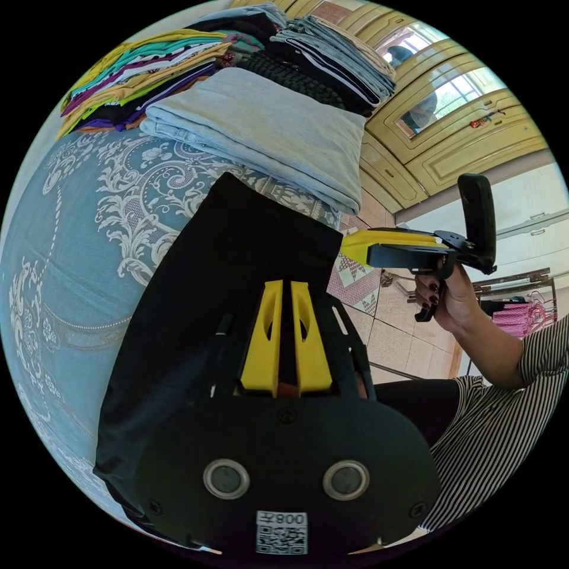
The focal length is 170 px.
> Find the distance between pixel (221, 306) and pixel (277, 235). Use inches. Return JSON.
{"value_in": 5.0}
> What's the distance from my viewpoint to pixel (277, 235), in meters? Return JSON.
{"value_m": 0.238}
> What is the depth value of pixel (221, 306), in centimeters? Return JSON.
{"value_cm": 20.2}
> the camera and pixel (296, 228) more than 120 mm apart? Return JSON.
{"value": true}
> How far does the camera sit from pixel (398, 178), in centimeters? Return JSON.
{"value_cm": 103.1}
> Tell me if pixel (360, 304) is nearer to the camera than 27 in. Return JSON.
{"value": false}
